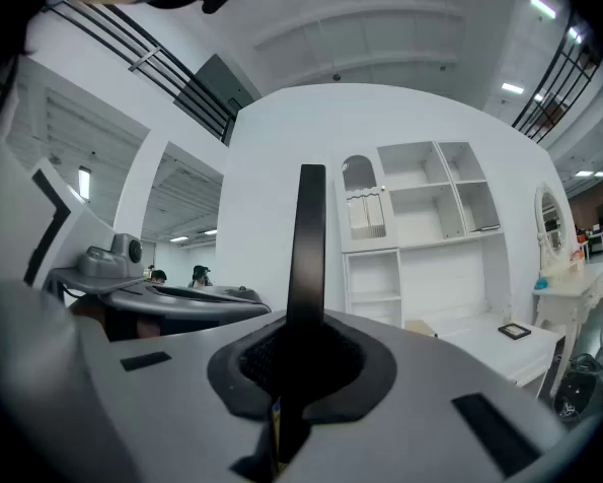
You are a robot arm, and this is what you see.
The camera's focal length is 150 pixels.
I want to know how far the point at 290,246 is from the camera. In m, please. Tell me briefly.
Maybe 1.217 m.

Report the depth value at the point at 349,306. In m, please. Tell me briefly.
Looks like 0.759 m.

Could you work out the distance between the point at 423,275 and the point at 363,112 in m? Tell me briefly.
Around 1.473 m.

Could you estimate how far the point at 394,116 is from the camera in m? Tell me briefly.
Maybe 0.961 m.

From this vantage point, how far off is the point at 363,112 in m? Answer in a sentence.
The depth is 1.086 m.

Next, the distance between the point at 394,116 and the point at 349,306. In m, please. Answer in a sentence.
I get 1.562 m.

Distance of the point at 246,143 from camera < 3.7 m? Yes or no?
Yes

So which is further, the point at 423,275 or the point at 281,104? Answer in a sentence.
The point at 281,104 is the farther one.

